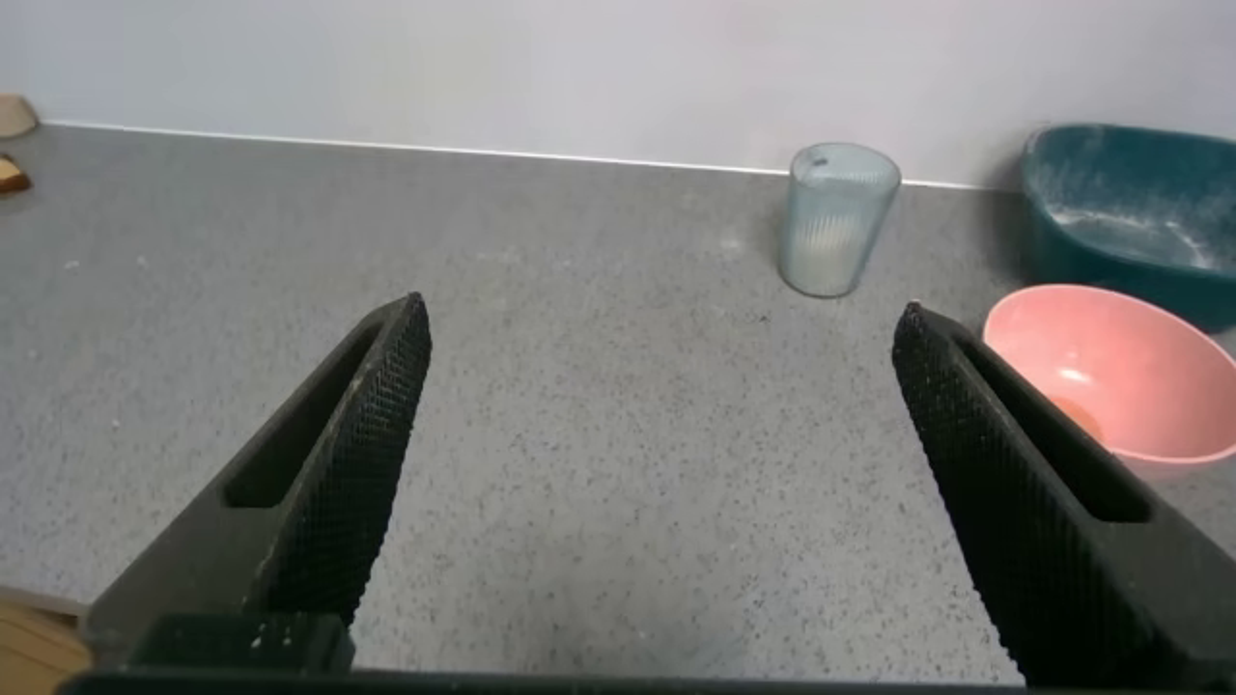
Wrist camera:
Question: Moving sideways, through which edge could the cup leave the frame only after the longer trip: right or left?
Answer: left

Question: Would taping a card over the left half of the image leave the pink bowl at x=1119, y=371 mostly uncovered?
Answer: yes

Question: Suppose the cup gets flicked horizontally so it crosses the whole picture before leaving. Does it go right or left?
Answer: left

Question: Turning the picture 90 degrees anticlockwise into portrait, which half would hold the pink bowl at x=1119, y=371, the top or bottom?
Answer: top

